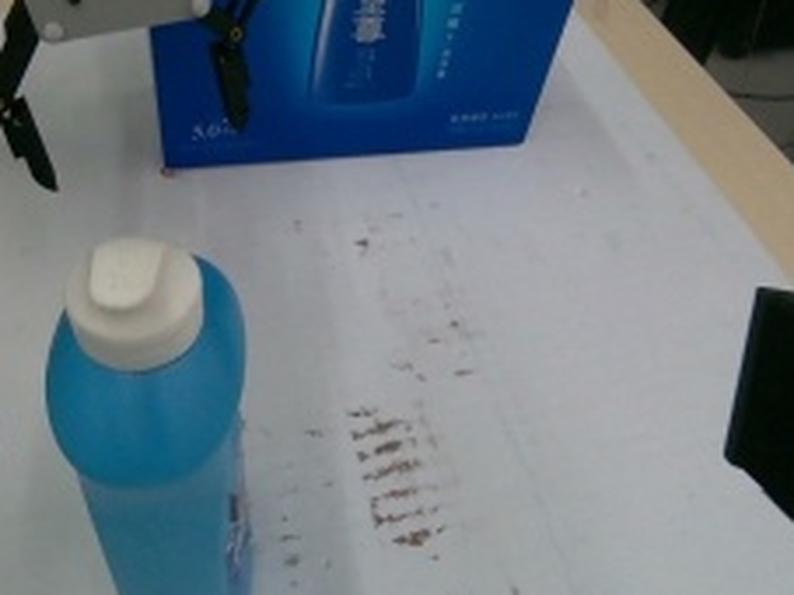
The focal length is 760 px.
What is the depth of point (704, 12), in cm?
154.8
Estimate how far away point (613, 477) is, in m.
0.36
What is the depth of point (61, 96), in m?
0.55
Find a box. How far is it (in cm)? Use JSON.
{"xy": [407, 26], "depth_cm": 43.7}
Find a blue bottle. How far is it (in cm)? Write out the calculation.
Location: (145, 390)
Edge pixels: (66, 452), (241, 446)
Apparent size = sqrt((241 - 66)^2 + (452 - 446)^2) = 175 px
True size ≈ 4.5 cm
Distance = focal length * true size / apparent size = 760 * 4.5 / 175 = 19.5 cm
